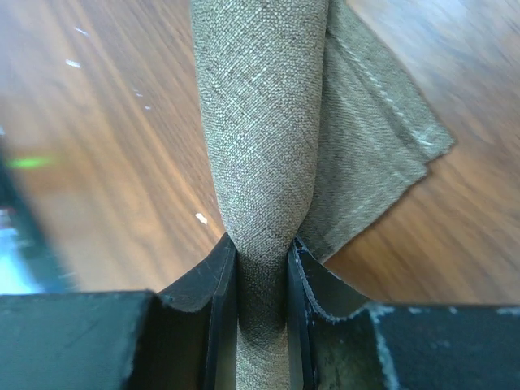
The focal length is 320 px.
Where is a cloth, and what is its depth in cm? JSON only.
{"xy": [320, 132], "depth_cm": 12.6}
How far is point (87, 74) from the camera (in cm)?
21.9
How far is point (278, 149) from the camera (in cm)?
11.1
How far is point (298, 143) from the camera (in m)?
0.112
